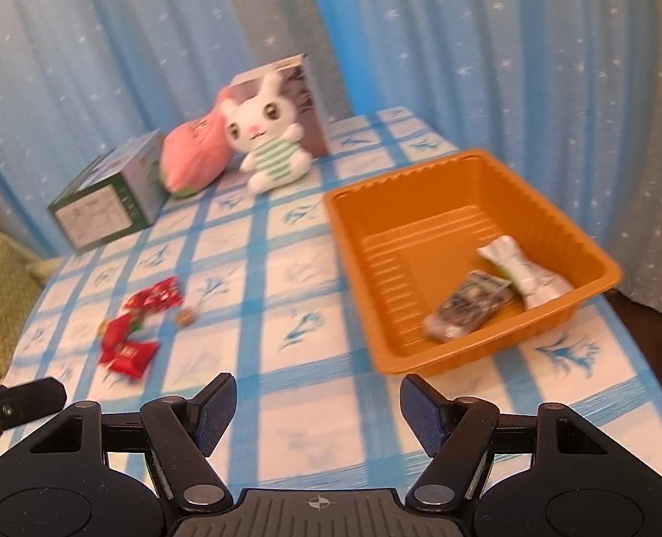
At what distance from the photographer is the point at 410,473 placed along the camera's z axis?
0.26m

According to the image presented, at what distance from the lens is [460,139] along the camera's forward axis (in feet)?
2.92

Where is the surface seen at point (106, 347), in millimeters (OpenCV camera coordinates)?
(-284, 98, 436)

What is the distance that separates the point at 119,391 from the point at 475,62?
0.91 meters

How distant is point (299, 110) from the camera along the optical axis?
2.175ft

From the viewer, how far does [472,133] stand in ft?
2.85

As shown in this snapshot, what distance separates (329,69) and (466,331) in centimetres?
71.9

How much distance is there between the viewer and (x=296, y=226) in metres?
0.56

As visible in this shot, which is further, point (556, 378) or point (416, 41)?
point (416, 41)

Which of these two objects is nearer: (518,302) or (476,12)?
(518,302)

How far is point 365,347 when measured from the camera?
0.37 meters

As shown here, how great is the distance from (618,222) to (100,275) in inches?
53.94

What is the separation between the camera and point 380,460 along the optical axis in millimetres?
278

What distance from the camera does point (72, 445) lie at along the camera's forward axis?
0.215 ft

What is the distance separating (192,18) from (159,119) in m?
0.31

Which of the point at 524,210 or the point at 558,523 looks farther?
the point at 524,210

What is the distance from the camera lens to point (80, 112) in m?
0.92

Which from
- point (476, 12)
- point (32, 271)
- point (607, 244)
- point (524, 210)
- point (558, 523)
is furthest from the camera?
point (32, 271)

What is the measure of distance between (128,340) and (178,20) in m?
0.79

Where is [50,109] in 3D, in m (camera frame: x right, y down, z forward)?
(-0.885, -0.522, 0.946)

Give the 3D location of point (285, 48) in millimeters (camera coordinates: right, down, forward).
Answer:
(-95, -481, 761)

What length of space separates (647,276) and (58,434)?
58.56 inches

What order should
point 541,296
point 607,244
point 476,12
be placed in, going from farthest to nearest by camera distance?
1. point 607,244
2. point 476,12
3. point 541,296
